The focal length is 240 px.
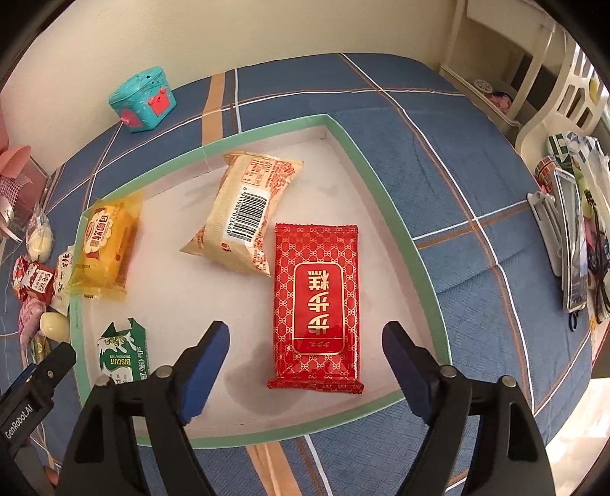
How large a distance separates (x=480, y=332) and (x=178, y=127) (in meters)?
0.400

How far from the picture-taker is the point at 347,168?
0.635 ft

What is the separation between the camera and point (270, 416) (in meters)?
0.133

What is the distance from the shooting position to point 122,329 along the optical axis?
15.6 centimetres

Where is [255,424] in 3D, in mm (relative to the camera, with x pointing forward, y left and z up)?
(131, 33, -111)

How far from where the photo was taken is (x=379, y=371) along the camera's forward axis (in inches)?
5.52

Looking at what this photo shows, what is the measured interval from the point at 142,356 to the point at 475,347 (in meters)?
0.261

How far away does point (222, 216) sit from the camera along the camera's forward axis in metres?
0.140

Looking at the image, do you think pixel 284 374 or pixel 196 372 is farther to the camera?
pixel 284 374

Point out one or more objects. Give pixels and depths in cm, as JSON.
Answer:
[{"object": "yellow cake pack", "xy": [106, 244], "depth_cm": 14.2}, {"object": "green biscuit pack", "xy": [122, 355], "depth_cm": 12.3}, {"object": "red patterned pack", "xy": [316, 305], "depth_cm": 14.7}, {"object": "teal toy box", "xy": [143, 99], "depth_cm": 20.7}, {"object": "barcode", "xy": [244, 217], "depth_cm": 14.2}]

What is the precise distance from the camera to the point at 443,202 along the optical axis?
0.185 metres

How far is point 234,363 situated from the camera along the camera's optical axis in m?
0.147

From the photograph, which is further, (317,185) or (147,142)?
(147,142)

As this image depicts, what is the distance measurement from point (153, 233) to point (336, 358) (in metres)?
0.190

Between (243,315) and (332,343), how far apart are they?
0.212 ft

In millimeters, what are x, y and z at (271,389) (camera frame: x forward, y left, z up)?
(140, 22, -85)

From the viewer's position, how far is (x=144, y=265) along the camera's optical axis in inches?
6.91

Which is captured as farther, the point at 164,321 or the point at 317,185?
the point at 317,185
